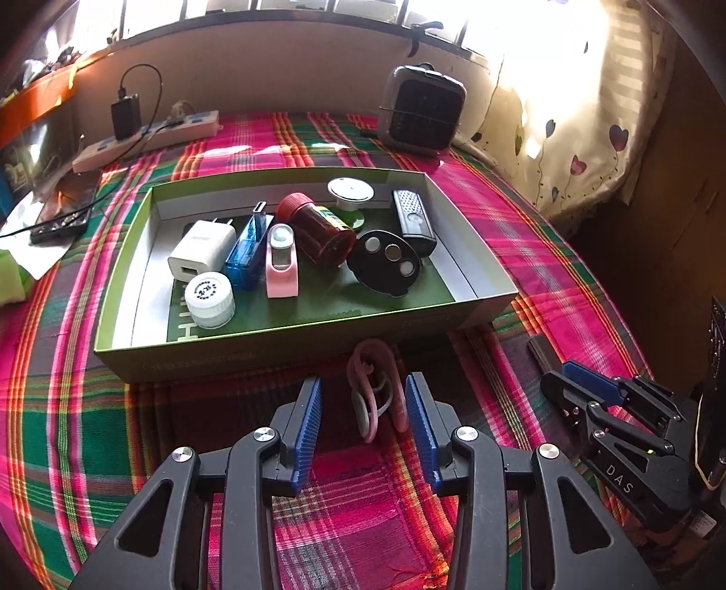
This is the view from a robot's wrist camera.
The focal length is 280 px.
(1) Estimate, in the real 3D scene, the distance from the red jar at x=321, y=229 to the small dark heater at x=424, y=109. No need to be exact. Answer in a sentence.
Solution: From the red jar at x=321, y=229 to the small dark heater at x=424, y=109 it is 291 millimetres.
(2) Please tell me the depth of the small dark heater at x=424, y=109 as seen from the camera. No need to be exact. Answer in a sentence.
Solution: The small dark heater at x=424, y=109 has a depth from the camera of 308 millimetres.
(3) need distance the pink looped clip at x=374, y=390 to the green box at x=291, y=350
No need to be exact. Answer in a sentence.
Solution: The straight-line distance between the pink looped clip at x=374, y=390 and the green box at x=291, y=350 is 43 millimetres.
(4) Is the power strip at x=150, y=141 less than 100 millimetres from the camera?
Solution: no
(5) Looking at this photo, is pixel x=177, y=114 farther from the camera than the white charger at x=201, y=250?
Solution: yes
